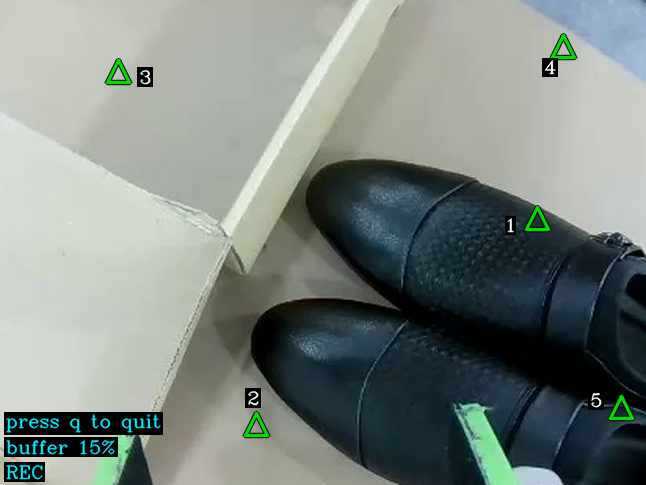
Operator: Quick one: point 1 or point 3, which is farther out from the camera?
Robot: Of point 3 and point 1, the camera is farther from point 3.
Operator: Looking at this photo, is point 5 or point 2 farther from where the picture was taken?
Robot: Between point 5 and point 2, the one lying at greater depth is point 2.
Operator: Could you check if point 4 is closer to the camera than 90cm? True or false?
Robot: True
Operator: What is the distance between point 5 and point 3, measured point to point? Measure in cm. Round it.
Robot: Taking depth into account, point 5 and point 3 are 35cm apart.
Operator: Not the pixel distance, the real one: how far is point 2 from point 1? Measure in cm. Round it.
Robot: Between point 2 and point 1, the distance is 19cm.
